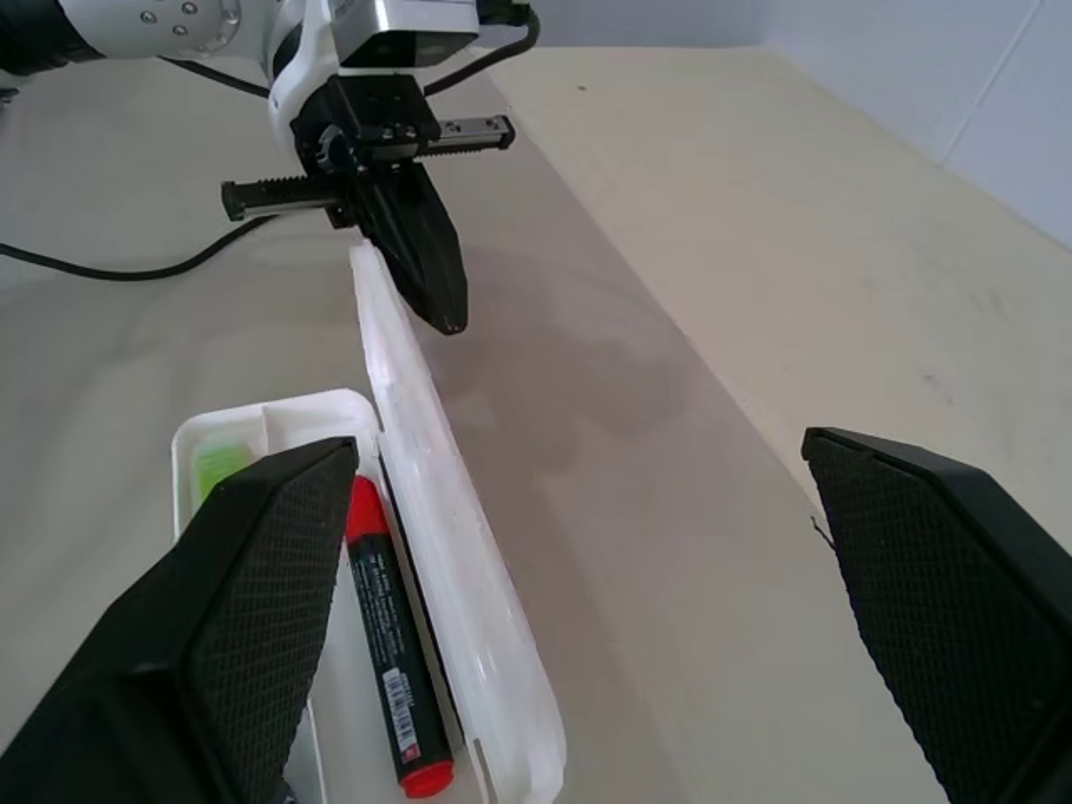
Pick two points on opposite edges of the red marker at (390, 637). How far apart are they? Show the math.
True size ~ 1.7 cm
Endpoints: (369, 643), (416, 631)
Size in pixels = sqrt((416 - 369)**2 + (643 - 631)**2) = 49 px
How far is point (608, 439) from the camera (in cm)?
32.2
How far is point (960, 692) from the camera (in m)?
0.068
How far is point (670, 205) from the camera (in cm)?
49.6
